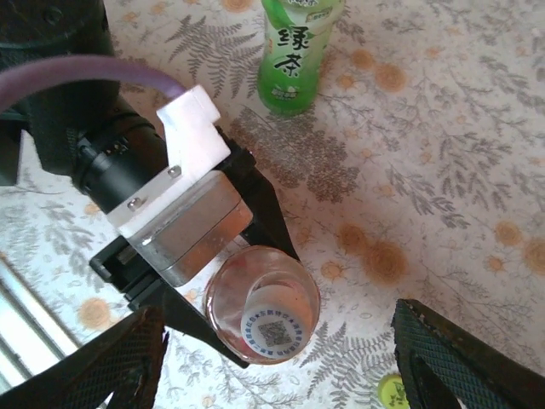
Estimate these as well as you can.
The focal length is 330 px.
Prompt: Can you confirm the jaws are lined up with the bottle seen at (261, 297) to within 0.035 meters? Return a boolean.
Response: true

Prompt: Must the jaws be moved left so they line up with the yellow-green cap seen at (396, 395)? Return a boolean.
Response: false

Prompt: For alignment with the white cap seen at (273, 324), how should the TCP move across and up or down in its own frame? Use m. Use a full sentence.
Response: Centering the claw on the white cap seen at (273, 324) means moving it 0.002 meters left and 0.031 meters down.

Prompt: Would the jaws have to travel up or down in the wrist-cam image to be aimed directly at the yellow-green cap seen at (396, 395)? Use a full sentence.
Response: Judging by the wrist camera, the tool tip reaches alignment with the yellow-green cap seen at (396, 395) by moving down.

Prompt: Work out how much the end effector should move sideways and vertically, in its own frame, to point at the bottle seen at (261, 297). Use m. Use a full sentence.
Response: The in-plane displacement from the gripper axis to the bottle seen at (261, 297) amounts to 0.007 meters left and 0.022 meters down.

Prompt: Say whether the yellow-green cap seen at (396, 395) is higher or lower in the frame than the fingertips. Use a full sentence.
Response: In the frame, the yellow-green cap seen at (396, 395) appears lower than the fingertips.

